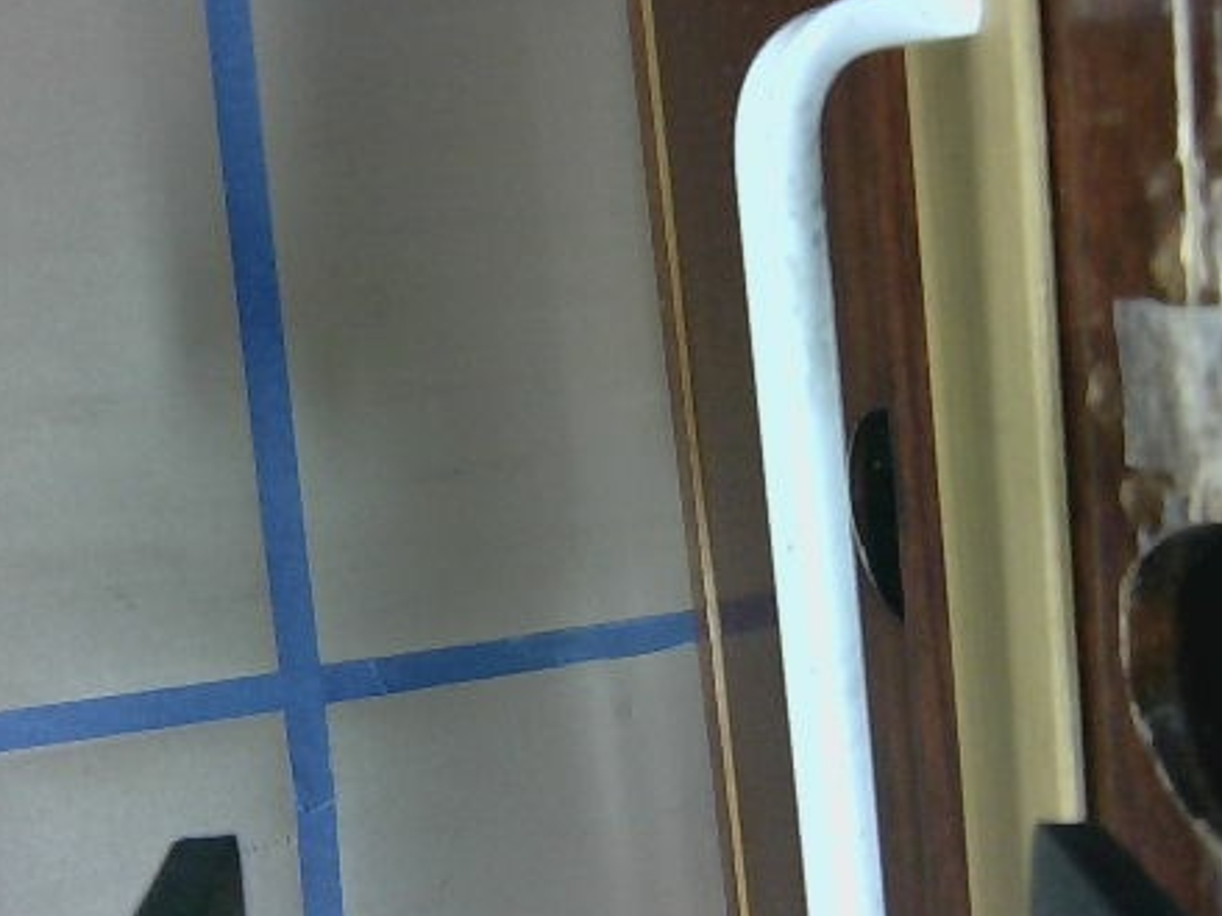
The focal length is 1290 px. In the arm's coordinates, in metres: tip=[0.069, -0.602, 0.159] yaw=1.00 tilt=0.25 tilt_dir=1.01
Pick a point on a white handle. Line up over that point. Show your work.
White handle: at (789, 82)
Going straight down, the gripper lands at: (418, 557)
Error right in the picture ≈ 0.025 m
Error up in the picture ≈ 0.096 m
Picture right, in the arm's axes = (cos(yaw), sin(yaw)) = (cos(1.00), sin(1.00)) = (0.540, 0.841)
Picture up, in the arm's axes = (-sin(yaw), cos(yaw)) = (-0.841, 0.540)
Move = error right × picture right + error up × picture up = 0.025 × (0.540, 0.841) + 0.096 × (-0.841, 0.540) = (-0.067, 0.073) m
Target = tip + move = (0.069, -0.602) + (-0.067, 0.073) = (0.002, -0.529) m
Distance to move = √((-0.067)² + 0.073²) = 0.099 m
Lined up already (within 0.02 m)? 0.099 ≥ 0.02, so no
